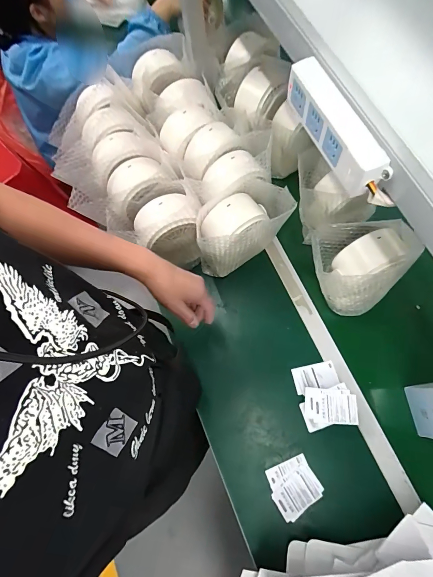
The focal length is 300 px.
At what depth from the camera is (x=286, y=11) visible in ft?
1.248

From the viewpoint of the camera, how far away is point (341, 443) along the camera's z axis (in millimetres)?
597

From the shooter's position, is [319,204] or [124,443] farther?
[319,204]

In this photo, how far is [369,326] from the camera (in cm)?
77.3

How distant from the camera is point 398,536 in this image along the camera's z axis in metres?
0.491

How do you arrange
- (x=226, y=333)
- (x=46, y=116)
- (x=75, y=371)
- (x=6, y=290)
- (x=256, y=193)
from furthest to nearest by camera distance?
1. (x=46, y=116)
2. (x=226, y=333)
3. (x=256, y=193)
4. (x=75, y=371)
5. (x=6, y=290)

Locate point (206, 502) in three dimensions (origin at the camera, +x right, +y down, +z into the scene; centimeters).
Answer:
(-3.7, 86.6, 123.2)

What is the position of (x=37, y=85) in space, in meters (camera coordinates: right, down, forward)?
(-0.548, -0.627, 0.975)

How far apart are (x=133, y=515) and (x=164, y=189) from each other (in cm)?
54.0

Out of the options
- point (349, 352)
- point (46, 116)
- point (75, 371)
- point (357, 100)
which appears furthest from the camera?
point (46, 116)

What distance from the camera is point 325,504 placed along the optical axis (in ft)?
1.884

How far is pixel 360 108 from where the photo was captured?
0.324 meters

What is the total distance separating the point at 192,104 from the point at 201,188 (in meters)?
0.216

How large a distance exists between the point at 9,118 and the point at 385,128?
1.991m

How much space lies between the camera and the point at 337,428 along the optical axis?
0.605 m

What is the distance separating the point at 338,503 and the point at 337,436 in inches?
4.62

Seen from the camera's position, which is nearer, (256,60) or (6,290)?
(6,290)

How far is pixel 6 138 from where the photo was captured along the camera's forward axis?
151.6 cm

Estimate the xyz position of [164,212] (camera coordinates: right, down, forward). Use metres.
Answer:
(-0.099, -0.147, 0.593)

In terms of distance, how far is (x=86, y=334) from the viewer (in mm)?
292

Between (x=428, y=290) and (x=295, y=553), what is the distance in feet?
1.940

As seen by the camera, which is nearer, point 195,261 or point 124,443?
point 124,443

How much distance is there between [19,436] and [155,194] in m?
0.511
